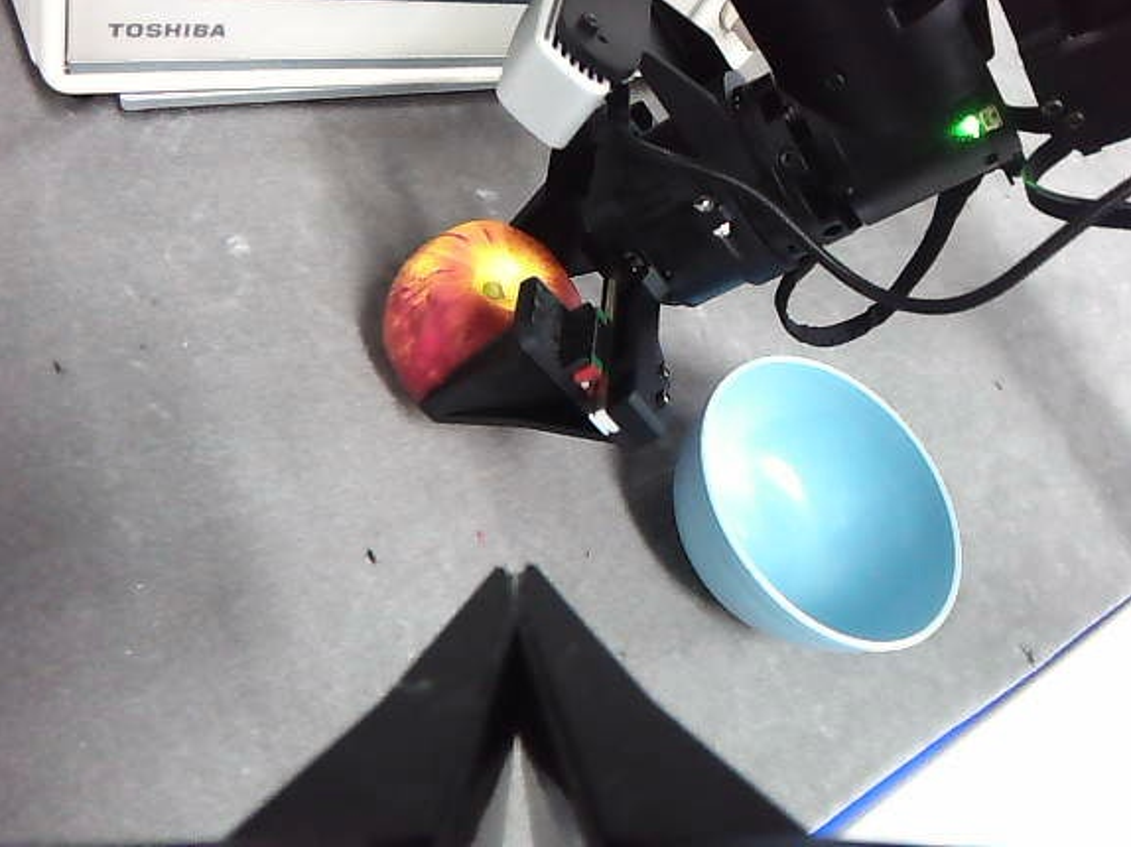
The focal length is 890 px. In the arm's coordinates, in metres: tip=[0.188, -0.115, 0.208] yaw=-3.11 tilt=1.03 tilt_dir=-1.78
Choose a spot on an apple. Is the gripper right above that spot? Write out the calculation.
Apple: pixel (464, 286)
Going straight down, the gripper lands at: (288, 827)
Error right in the picture ≈ 0.026 m
Error up in the picture ≈ 0.163 m
Picture right, in the arm's axes = (cos(yaw), sin(yaw)) = (cos(-3.11), sin(-3.11)) = (-1.000, -0.032)
Picture up, in the arm's axes = (-sin(yaw), cos(yaw)) = (0.032, -1.000)
Move = error right · picture right + error up · picture up = 0.026 · (-1.000, -0.032) + 0.163 · (0.032, -1.000) = (-0.021, -0.164) m
Goal = tip + move = (0.188, -0.115) + (-0.021, -0.164) = (0.167, -0.279) m
Distance to move = √((-0.021)² + (-0.164)²) = 0.165 m
Lined up (within 0.02 m)? 0.165 ≥ 0.02, so no
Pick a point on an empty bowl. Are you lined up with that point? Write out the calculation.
Empty bowl: pixel (818, 503)
Going straight down, the gripper lands at: (288, 827)
Error right in the picture ≈ 0.215 m
Error up in the picture ≈ 0.141 m
Picture right, in the arm's axes = (cos(yaw), sin(yaw)) = (cos(-3.11), sin(-3.11)) = (-1.000, -0.032)
Picture up, in the arm's axes = (-sin(yaw), cos(yaw)) = (0.032, -1.000)
Move = error right · picture right + error up · picture up = 0.215 · (-1.000, -0.032) + 0.141 · (0.032, -1.000) = (-0.210, -0.148) m
Goal = tip + move = (0.188, -0.115) + (-0.210, -0.148) = (-0.022, -0.263) m
Distance to move = √((-0.210)² + (-0.148)²) = 0.257 m
Lined up (within 0.02 m)? 0.257 ≥ 0.02, so no
